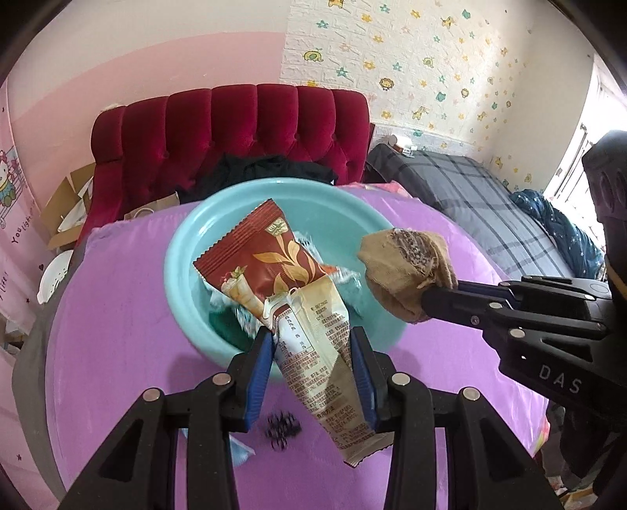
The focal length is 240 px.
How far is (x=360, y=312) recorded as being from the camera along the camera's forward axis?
300 mm

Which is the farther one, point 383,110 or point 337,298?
point 383,110

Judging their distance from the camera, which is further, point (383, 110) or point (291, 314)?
point (383, 110)

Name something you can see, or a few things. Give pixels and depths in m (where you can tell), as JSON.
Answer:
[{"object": "teal bowl", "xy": [179, 251], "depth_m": 0.224}, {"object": "pale blue scrap", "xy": [239, 450], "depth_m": 0.178}, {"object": "small dark hair tie", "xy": [282, 427]}, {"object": "plaid bed", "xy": [490, 195], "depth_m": 1.194}, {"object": "purple cloth", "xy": [117, 333], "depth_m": 0.231}, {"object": "sock", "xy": [404, 271], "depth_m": 0.137}]

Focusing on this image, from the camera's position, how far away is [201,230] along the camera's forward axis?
0.867 ft

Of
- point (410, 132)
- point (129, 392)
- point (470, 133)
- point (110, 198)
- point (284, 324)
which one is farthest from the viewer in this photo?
point (470, 133)

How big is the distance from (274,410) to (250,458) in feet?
0.202

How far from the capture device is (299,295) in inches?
4.71

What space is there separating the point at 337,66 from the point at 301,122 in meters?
0.375

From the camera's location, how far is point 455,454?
0.161ft

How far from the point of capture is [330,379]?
108mm

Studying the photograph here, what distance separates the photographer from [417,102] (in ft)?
3.510

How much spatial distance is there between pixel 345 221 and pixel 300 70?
37.40 inches

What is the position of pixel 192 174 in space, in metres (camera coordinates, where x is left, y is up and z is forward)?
(0.464, 0.389, 0.831)

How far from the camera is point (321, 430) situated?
0.219 m

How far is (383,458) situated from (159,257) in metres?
0.403

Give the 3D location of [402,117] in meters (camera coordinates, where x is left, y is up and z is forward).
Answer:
(-0.552, 0.913, 1.135)

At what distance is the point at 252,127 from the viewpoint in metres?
0.819
